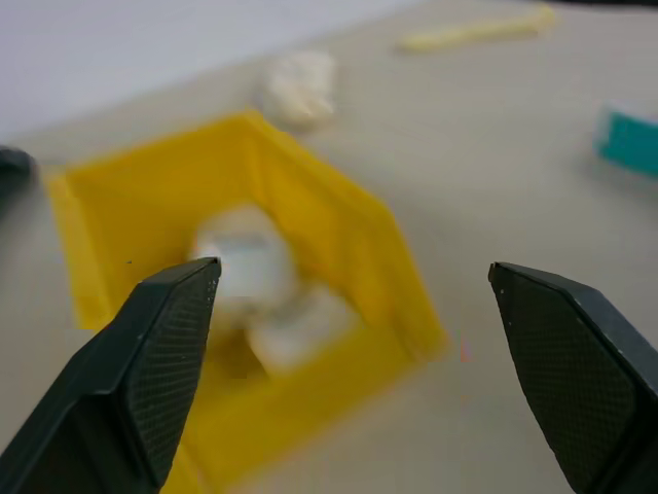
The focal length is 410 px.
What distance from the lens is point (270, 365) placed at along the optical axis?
17.4 centimetres

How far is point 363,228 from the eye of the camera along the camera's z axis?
17.6 cm

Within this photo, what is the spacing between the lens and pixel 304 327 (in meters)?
0.184

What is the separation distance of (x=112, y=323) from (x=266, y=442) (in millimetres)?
91

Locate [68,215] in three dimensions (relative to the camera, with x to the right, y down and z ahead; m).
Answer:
(-0.123, -0.016, 0.190)

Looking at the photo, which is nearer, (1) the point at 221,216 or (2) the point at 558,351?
(2) the point at 558,351

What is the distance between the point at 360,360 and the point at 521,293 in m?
0.081

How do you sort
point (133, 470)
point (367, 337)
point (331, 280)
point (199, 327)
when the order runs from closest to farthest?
1. point (133, 470)
2. point (199, 327)
3. point (367, 337)
4. point (331, 280)

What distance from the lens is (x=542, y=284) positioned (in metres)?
0.079

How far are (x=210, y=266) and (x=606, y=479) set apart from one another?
0.083 m

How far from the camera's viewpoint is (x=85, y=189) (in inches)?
8.89

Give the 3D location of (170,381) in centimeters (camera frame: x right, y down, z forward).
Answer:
(-2.7, 2.3, 6.9)

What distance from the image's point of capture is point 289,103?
0.393m

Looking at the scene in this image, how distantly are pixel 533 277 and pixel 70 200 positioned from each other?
8.27 inches

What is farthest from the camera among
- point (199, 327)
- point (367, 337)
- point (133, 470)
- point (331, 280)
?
point (331, 280)

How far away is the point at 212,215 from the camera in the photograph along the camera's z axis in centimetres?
26.7

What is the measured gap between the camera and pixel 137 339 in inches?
2.43

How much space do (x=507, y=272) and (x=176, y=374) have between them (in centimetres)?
7.3

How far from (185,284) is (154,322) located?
14mm

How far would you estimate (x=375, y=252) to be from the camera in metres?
0.174

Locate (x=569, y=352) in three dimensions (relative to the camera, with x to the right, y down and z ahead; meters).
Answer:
(0.042, 0.018, 0.070)

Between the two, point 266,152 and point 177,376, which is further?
point 266,152

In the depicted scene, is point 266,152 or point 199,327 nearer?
point 199,327
